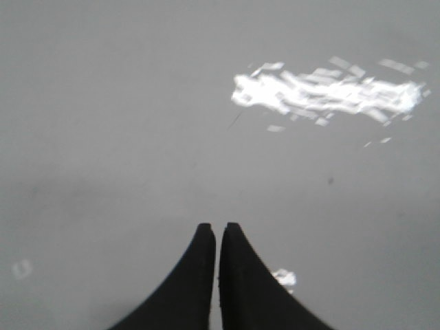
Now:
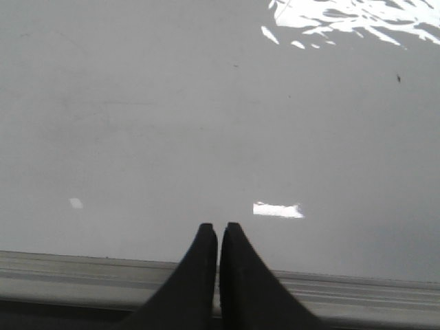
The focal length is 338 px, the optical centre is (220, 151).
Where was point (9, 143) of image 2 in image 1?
out of view
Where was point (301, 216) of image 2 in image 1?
hidden
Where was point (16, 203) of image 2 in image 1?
out of view
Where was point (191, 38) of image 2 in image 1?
[149, 134]
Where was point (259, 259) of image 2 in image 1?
on the gripper
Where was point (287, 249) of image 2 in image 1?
out of view
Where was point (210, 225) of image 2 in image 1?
on the gripper
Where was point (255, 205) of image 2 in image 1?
hidden
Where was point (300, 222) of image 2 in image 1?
hidden
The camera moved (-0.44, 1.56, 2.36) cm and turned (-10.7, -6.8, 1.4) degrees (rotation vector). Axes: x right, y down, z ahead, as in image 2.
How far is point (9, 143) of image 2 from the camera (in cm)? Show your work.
Same point in image 1: out of view, so can't triangulate
Estimated depth ≈ 21.0 cm
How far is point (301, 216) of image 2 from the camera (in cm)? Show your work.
Same point in image 1: hidden, so can't triangulate
Estimated depth ≈ 20.5 cm
